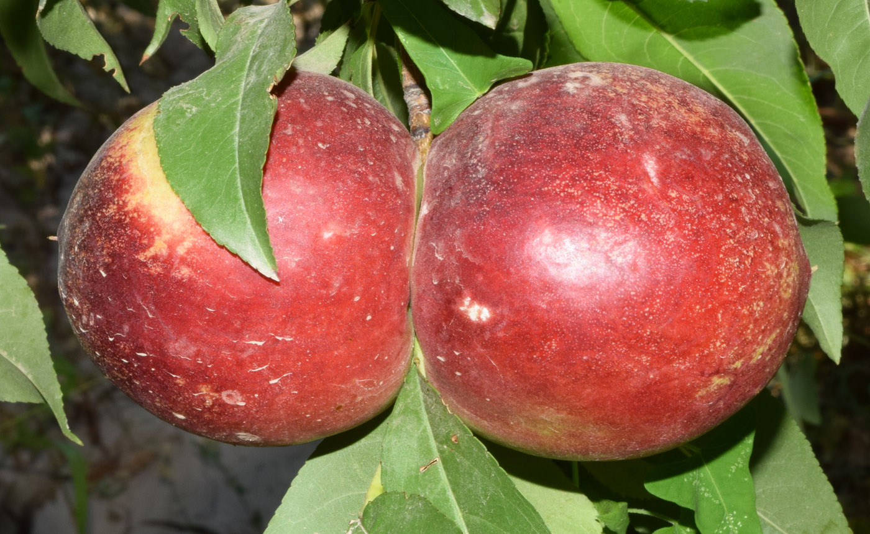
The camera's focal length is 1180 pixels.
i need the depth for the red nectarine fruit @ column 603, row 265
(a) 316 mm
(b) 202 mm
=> b
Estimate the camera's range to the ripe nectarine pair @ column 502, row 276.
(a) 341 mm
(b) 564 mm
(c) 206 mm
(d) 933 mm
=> c
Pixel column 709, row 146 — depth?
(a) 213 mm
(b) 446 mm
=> a
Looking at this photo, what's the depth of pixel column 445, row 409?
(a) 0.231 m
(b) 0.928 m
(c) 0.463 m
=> a
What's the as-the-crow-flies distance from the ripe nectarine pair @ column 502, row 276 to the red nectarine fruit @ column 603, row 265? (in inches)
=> 0.7 in
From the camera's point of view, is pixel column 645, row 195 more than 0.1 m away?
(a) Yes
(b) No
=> a
